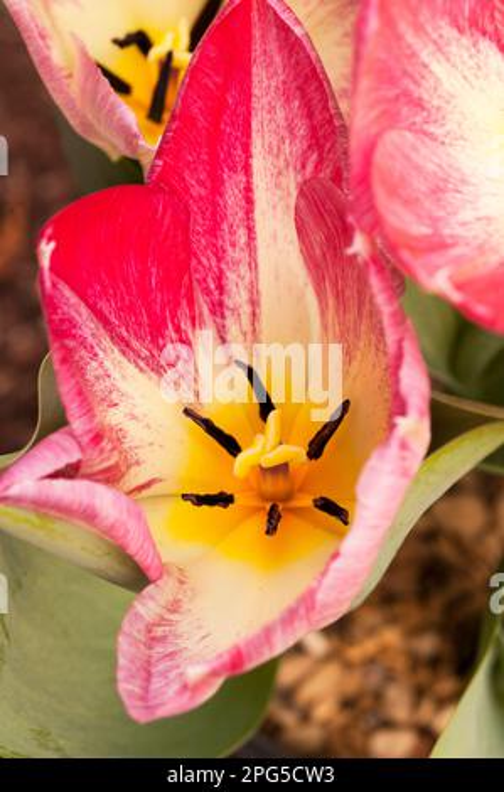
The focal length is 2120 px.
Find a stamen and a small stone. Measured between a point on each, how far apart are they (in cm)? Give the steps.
Stamen: pixel (160, 91), depth ≈ 39.1 cm
Small stone: pixel (393, 743), depth ≈ 53.0 cm
Difference across the image ≈ 15.2 cm
Depth difference = 53.0 - 39.1 = 13.9 cm
Total distance = sqrt(difference across the image^2 + depth difference^2) = sqrt(15.2^2 + 13.9^2) = 20.6 cm
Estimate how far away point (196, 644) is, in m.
0.315
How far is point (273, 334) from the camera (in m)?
0.345
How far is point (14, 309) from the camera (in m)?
0.614
